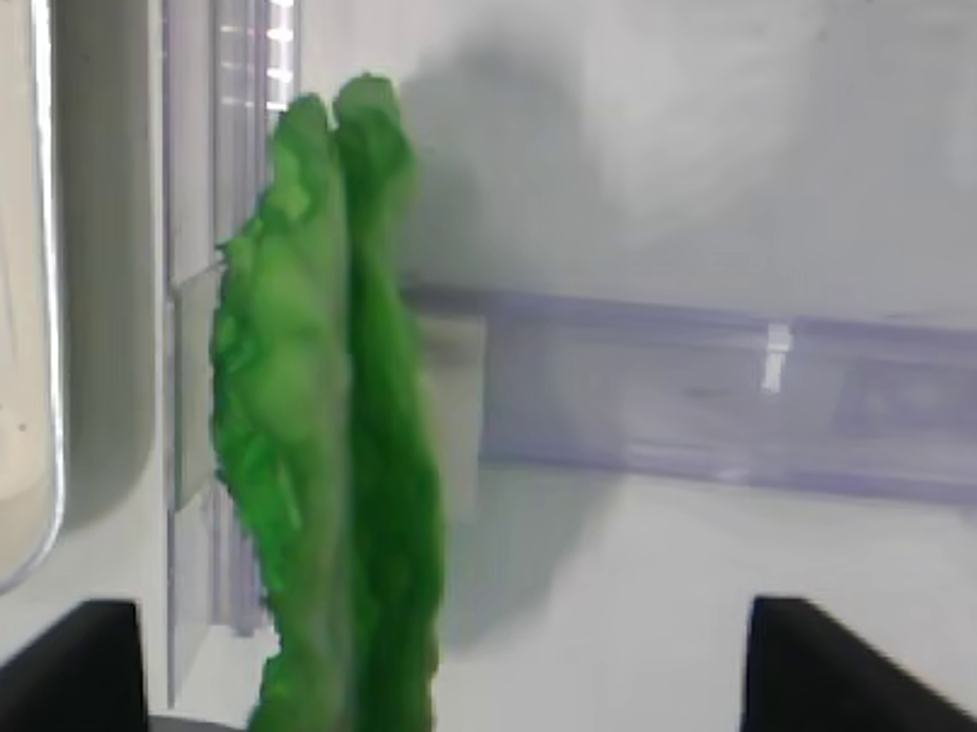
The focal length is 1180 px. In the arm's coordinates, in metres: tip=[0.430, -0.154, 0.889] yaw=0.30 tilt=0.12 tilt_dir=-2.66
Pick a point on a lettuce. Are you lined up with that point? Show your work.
Lettuce: at (338, 592)
Spot straight below the gripper: (456, 604)
Error right in the image ≈ -0.011 m
Error up in the image ≈ 0.010 m
Image right, in the arm's axes = (cos(yaw), sin(yaw)) = (cos(0.30), sin(0.30)) = (0.955, 0.296)
Image up, in the arm's axes = (-sin(yaw), cos(yaw)) = (-0.296, 0.955)
Move = error right × image right + error up × image up = -0.011 × (0.955, 0.296) + 0.010 × (-0.296, 0.955) = (-0.013, 0.006) m
Target = tip + move = (0.430, -0.154) + (-0.013, 0.006) = (0.417, -0.148) m
Length of the move = √((-0.013)² + 0.006²) = 0.014 m
Lined up (within 0.02 m)? 0.014 < 0.02, so yes
